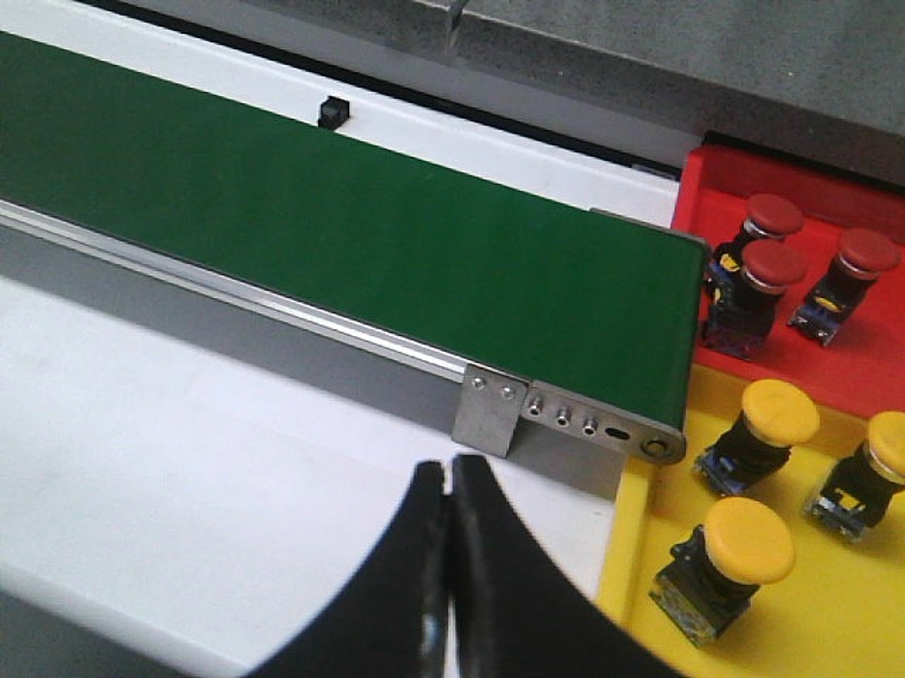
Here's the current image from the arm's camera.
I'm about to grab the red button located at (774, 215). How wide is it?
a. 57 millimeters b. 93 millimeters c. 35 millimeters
c
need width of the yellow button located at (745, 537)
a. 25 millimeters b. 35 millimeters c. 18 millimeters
b
